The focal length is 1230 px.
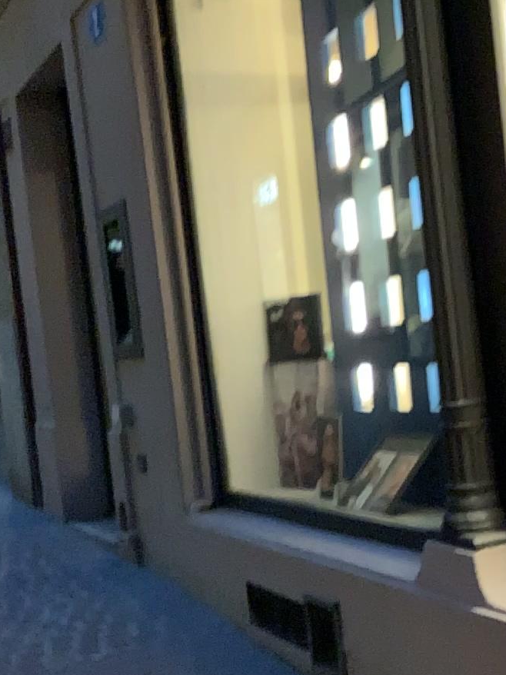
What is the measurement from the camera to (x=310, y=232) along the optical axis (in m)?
4.88

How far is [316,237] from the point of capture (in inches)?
185

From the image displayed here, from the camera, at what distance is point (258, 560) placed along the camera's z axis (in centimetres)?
414

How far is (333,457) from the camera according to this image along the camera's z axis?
4.59 m

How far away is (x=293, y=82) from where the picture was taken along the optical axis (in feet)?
16.3

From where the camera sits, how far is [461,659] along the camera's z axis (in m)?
2.81

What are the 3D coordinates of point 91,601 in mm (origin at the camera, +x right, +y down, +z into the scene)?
(-640, 1047, 4850)

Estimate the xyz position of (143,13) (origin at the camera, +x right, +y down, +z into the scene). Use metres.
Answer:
(-0.41, -1.23, 4.80)

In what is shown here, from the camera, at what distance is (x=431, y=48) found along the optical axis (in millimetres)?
2843

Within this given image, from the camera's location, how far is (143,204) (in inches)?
192

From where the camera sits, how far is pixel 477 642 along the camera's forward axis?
2722mm

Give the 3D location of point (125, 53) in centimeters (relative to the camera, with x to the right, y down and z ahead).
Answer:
(-49, -110, 489)

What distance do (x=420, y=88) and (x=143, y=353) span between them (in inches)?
95.1
